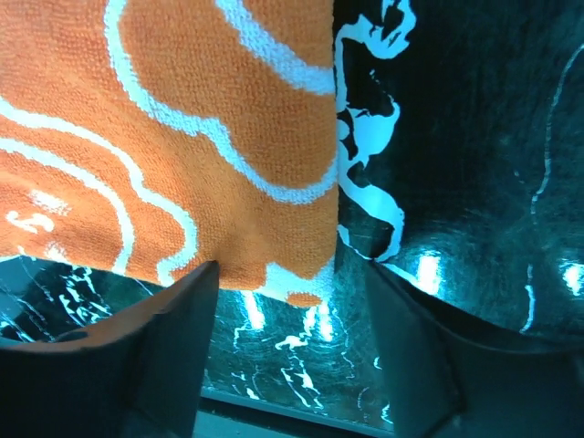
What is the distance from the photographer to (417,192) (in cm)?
12.4

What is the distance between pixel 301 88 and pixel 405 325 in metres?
0.069

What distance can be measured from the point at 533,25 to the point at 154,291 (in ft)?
0.692

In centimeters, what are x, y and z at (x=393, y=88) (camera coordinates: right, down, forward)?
(2.9, -4.0, 10.6)

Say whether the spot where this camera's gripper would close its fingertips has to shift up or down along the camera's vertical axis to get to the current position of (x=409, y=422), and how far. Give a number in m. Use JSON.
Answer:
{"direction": "down", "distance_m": 0.035}

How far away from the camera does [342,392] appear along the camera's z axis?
218 millimetres

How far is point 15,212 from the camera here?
16.1 cm

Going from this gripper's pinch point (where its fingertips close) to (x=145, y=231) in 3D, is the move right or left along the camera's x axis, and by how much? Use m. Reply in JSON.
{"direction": "left", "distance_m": 0.061}

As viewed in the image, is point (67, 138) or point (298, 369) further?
point (298, 369)

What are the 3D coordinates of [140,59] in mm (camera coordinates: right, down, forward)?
(-42, -44, 95)

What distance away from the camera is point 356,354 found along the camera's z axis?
0.623ft

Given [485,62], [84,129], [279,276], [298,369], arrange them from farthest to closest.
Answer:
[298,369], [279,276], [84,129], [485,62]

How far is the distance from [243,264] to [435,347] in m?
0.086

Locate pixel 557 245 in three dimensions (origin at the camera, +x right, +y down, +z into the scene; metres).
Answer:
(0.089, 0.007, 0.120)

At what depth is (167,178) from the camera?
0.417 feet

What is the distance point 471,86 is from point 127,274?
0.512 ft

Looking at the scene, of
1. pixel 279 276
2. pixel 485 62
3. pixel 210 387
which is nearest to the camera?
pixel 485 62

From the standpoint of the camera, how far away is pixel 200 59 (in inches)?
3.60

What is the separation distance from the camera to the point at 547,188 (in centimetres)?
11.0

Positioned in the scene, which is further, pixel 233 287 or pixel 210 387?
pixel 210 387

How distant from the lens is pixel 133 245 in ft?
0.511

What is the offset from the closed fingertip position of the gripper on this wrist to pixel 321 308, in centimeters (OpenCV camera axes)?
(1.5, 2.3, 2.7)

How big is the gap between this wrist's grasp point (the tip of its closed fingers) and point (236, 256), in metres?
0.023

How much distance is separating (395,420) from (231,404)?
0.677 feet

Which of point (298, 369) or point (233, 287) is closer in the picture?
point (233, 287)

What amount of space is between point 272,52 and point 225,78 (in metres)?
0.014

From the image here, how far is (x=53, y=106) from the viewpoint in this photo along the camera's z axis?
114 mm
